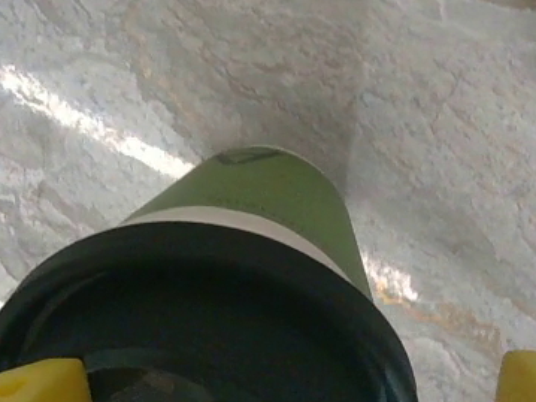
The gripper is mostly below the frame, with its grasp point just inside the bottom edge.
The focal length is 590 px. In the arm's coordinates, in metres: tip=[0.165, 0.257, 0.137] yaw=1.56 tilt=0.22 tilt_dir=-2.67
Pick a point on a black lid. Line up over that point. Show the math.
Black lid: at (212, 357)
Where the gripper would land: (293, 383)
Error right in the image ≈ -0.012 m
Error up in the image ≈ 0.008 m
Image right, in the arm's axes = (cos(yaw), sin(yaw)) = (cos(1.56), sin(1.56)) = (0.011, 1.000)
Image up, in the arm's axes = (-sin(yaw), cos(yaw)) = (-1.000, 0.011)
Move = error right × image right + error up × image up = -0.012 × (0.011, 1.000) + 0.008 × (-1.000, 0.011) = (-0.008, -0.012) m
Goal = tip + move = (0.165, 0.257) + (-0.008, -0.012) = (0.157, 0.245) m
Distance to move = √((-0.008)² + (-0.012)²) = 0.014 m
Lined up already (within 0.02 m)? 0.014 < 0.02, so yes
